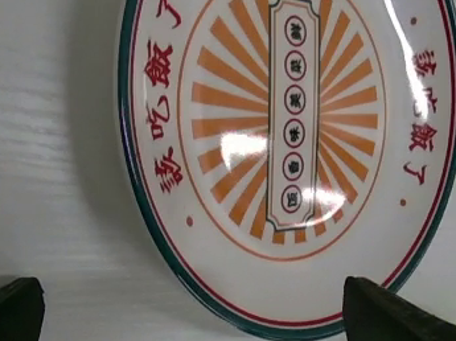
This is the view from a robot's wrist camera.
range to the plate at <291, 62> from gripper tips: 10 centimetres
